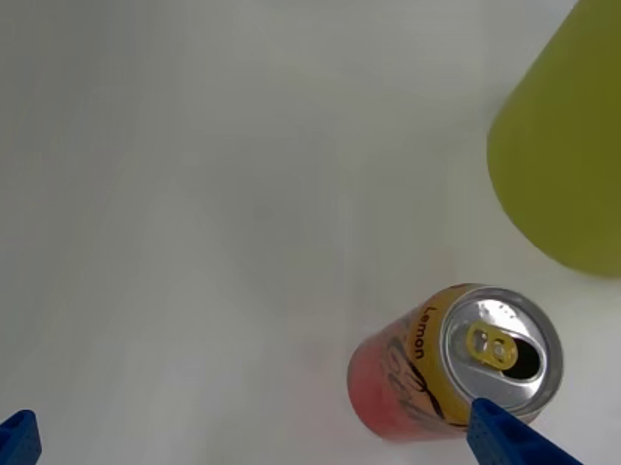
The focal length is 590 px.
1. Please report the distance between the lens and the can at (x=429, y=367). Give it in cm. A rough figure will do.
24 cm
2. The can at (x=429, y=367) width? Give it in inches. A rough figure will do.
2 in
